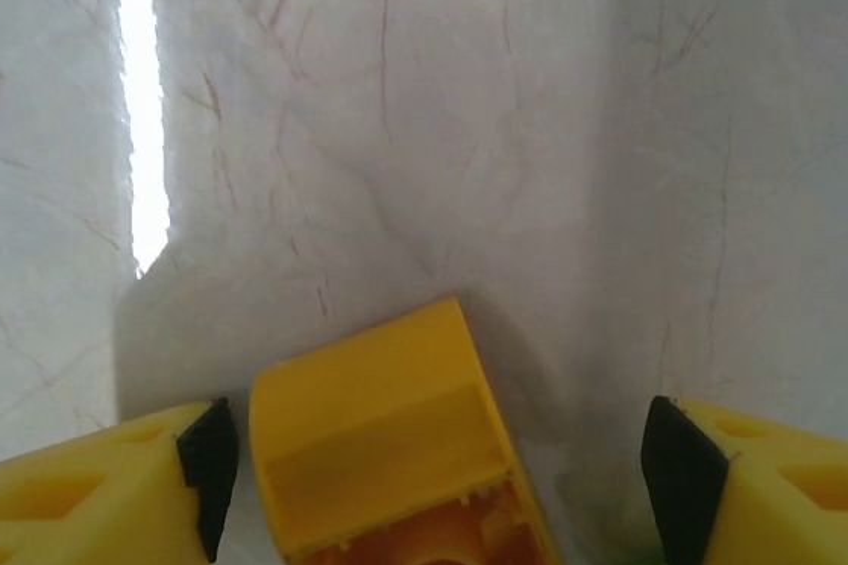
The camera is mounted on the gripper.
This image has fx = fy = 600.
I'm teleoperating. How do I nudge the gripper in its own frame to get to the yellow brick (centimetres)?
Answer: 0.9cm to the left / 1.5cm up / 1.2cm back
